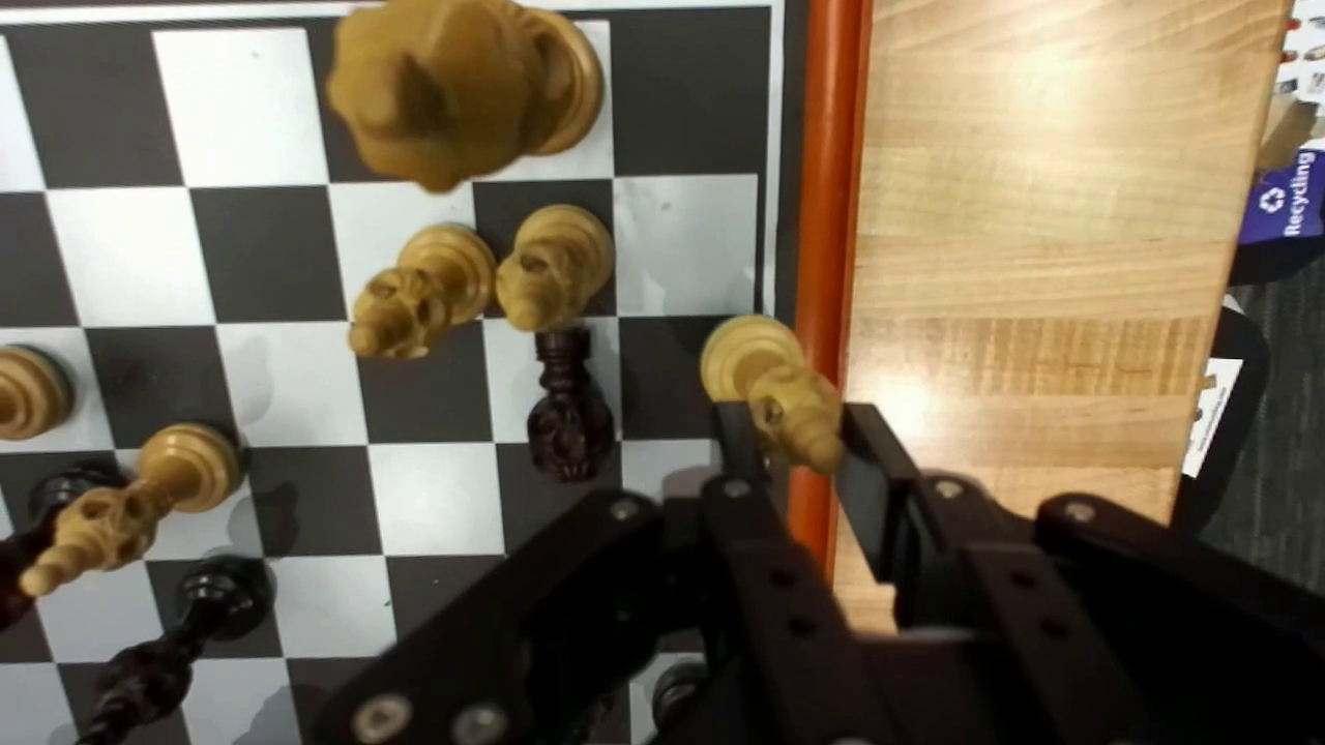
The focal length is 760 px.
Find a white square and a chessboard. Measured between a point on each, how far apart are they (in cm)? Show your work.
White square: at (236, 70), depth ≈ 20.4 cm
Chessboard: at (204, 226), depth ≈ 21.8 cm
Offset across the image ≈ 4.3 cm
Depth offset = 21.8 − 20.4 = 1.4 cm
Total distance = √(offset across the image² + depth offset²) = √(4.3² + 1.4²) = 4.5 cm
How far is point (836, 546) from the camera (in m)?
0.273
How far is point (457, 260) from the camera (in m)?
0.208
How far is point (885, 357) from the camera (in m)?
0.250
